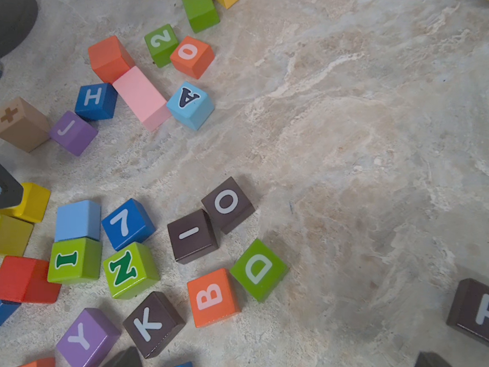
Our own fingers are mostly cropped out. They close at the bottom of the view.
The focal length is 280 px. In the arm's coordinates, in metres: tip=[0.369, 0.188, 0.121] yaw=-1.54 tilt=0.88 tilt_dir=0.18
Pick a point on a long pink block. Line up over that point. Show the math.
Long pink block: pixel (134, 86)
Spot straight below the gripper: (303, 349)
Error right in the image ≈ -0.157 m
Error up in the image ≈ 0.211 m
Image right, in the arm's axes = (cos(yaw), sin(yaw)) = (cos(-1.54), sin(-1.54)) = (0.031, -1.000)
Image up, in the arm's axes = (-sin(yaw), cos(yaw)) = (1.000, 0.031)
Move = error right × image right + error up × image up = -0.157 × (0.031, -1.000) + 0.211 × (1.000, 0.031) = (0.206, 0.164) m
New position = tip + move = (0.369, 0.188) + (0.206, 0.164) = (0.575, 0.352) m
Length of the move = √(0.206² + 0.164²) = 0.263 m
Lined up before moving (within 0.02 m)? 0.263 ≥ 0.02, so no
